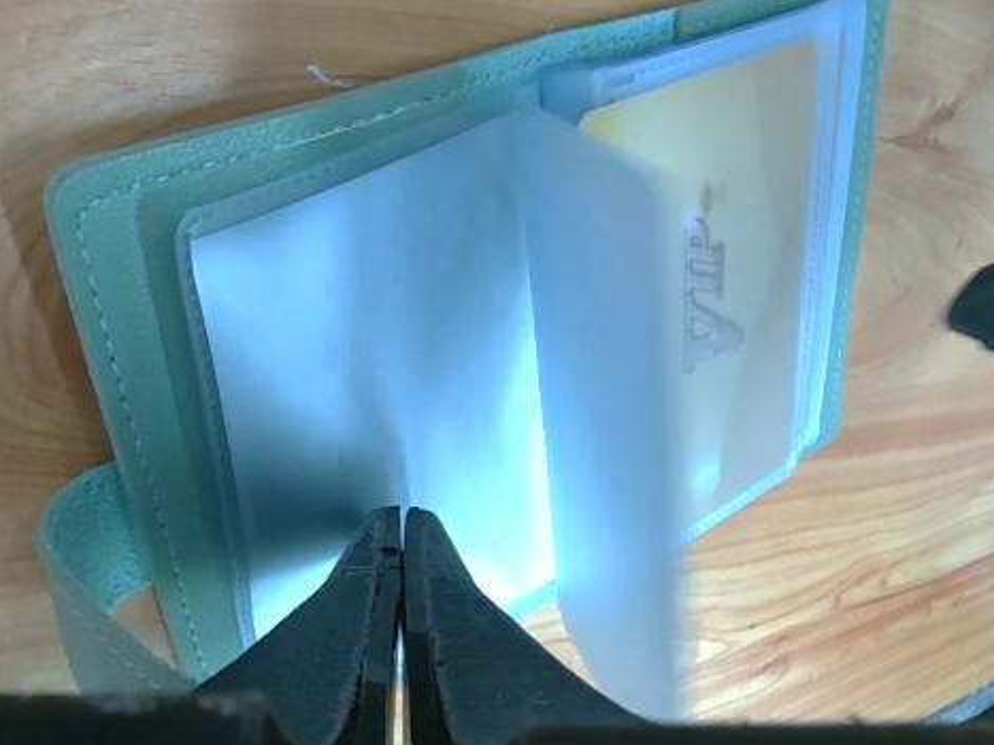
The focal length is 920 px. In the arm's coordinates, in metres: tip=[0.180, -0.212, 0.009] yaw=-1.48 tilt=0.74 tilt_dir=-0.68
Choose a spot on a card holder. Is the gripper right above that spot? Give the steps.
Card holder: pixel (113, 305)
Going straight down, the gripper lands at: (375, 509)
Offset right in the image ≈ -0.042 m
Offset up in the image ≈ 0.043 m
Image right, in the arm's axes = (cos(yaw), sin(yaw)) = (cos(-1.48), sin(-1.48)) = (0.091, -0.996)
Image up, in the arm's axes = (-sin(yaw), cos(yaw)) = (0.996, 0.091)
Move = offset right × image right + offset up × image up = -0.042 × (0.091, -0.996) + 0.043 × (0.996, 0.091) = (0.039, 0.046) m
Target = tip + move = (0.180, -0.212) + (0.039, 0.046) = (0.219, -0.166) m
Length of the move = √(0.039² + 0.046²) = 0.060 m
Lined up (within 0.02 m)? 0.060 ≥ 0.02, so no
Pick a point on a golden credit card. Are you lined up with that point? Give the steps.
Golden credit card: pixel (746, 282)
Going straight down, the gripper lands at: (375, 509)
Offset right in the image ≈ 0.066 m
Offset up in the image ≈ 0.035 m
Image right, in the arm's axes = (cos(yaw), sin(yaw)) = (cos(-1.48), sin(-1.48)) = (0.091, -0.996)
Image up, in the arm's axes = (-sin(yaw), cos(yaw)) = (0.996, 0.091)
Move = offset right × image right + offset up × image up = 0.066 × (0.091, -0.996) + 0.035 × (0.996, 0.091) = (0.041, -0.063) m
Target = tip + move = (0.180, -0.212) + (0.041, -0.063) = (0.221, -0.275) m
Length of the move = √(0.041² + (-0.063)²) = 0.075 m
Lined up (within 0.02 m)? 0.075 ≥ 0.02, so no
